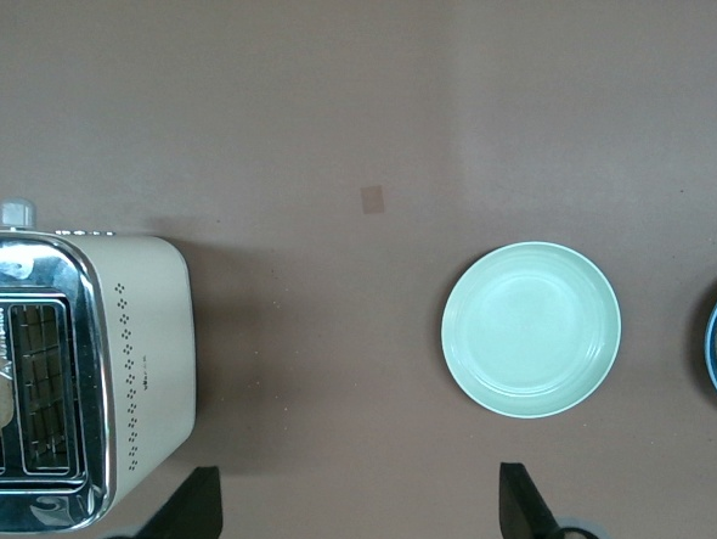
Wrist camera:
(1) how far do I still have to push forward to be even with the toaster
Reply in plain English.
Solution: 8.1 inches forward.
(2) alignment move for the toaster? Reply in plain English.
Solution: The move is 8.7 inches to the left and 0.8 inches up.
